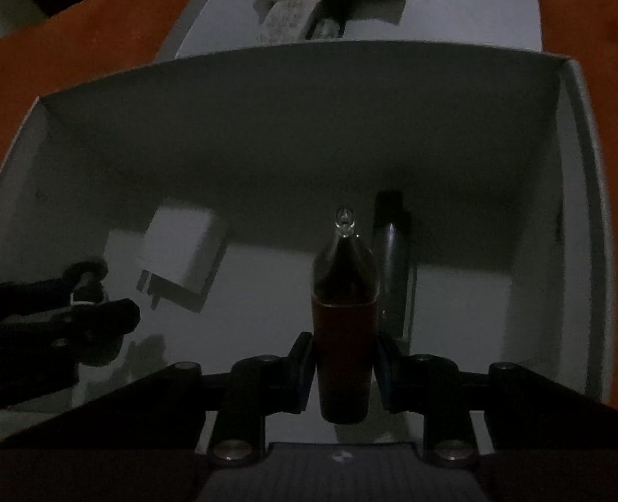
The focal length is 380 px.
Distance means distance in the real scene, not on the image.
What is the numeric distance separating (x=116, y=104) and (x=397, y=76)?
0.177 metres

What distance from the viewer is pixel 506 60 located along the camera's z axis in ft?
0.405

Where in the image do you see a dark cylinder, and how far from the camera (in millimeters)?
(392, 256), 204 millimeters

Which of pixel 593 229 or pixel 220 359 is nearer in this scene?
pixel 593 229

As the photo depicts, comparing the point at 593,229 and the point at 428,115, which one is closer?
the point at 593,229

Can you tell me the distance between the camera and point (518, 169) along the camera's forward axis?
18.1 cm

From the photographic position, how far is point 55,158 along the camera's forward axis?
0.237 metres

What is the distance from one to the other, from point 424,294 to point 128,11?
1.971 feet

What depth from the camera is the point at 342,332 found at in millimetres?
114

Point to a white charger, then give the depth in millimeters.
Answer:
[184, 256], 249 millimeters

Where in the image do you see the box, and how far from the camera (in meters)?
(582, 176), 0.099 meters

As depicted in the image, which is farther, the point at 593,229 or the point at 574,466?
the point at 593,229

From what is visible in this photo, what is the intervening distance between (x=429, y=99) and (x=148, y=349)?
0.261 meters

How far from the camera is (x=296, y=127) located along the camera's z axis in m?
0.204

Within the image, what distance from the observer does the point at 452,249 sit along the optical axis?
0.216 m

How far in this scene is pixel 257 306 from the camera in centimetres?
25.0

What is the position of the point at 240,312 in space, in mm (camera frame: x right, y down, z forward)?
(-48, 42, 254)

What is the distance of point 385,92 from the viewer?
164mm

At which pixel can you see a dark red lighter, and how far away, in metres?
(344, 311), 0.110 metres

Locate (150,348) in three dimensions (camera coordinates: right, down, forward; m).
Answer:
(-0.126, 0.075, 0.271)

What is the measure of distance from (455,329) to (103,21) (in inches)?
26.66
